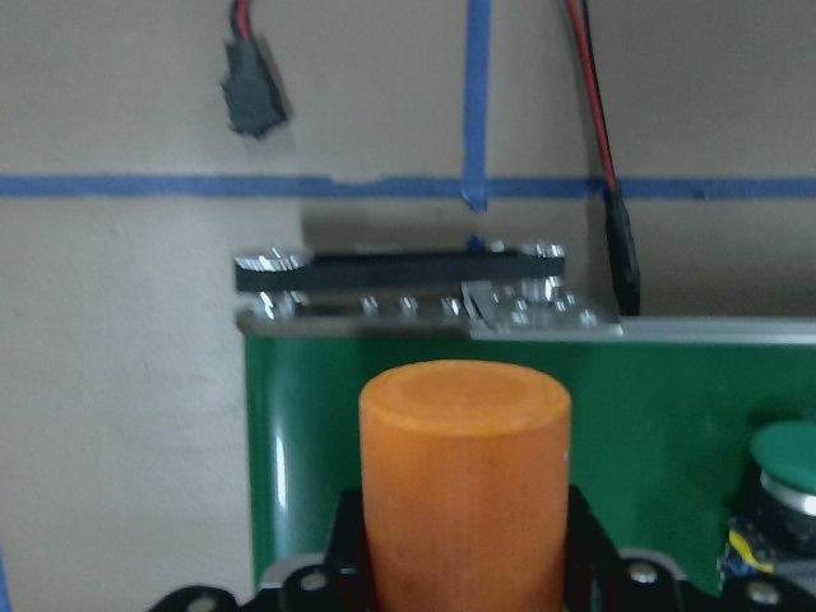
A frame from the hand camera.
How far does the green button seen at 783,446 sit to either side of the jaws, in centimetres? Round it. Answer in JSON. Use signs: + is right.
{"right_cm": 12}
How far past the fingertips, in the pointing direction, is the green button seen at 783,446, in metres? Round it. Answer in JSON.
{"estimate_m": 0.05}
